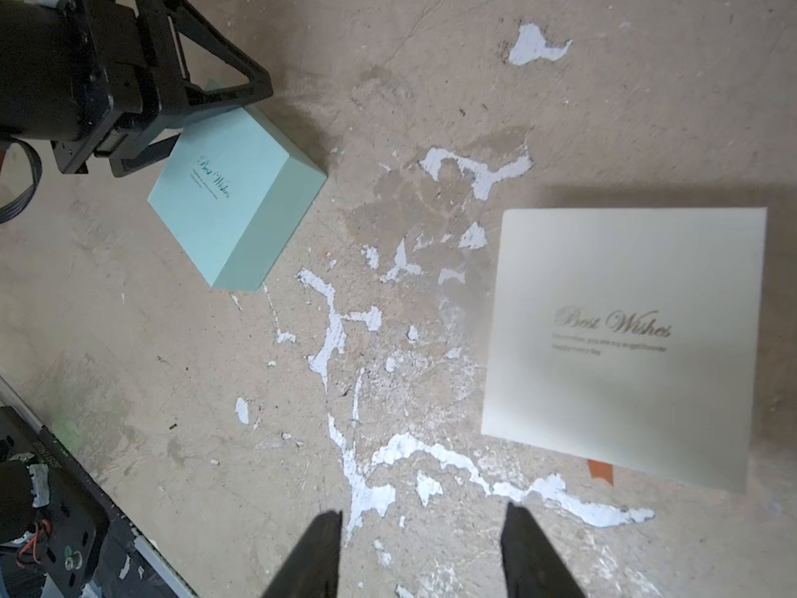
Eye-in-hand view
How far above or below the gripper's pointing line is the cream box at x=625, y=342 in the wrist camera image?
up 0.6 cm
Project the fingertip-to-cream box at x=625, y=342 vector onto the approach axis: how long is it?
7.0 cm
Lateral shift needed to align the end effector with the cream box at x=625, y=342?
right 7.7 cm
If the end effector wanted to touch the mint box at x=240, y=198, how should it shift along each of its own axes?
left 11.1 cm, up 2.9 cm, forward 18.8 cm
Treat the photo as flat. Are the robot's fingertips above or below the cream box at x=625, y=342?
below
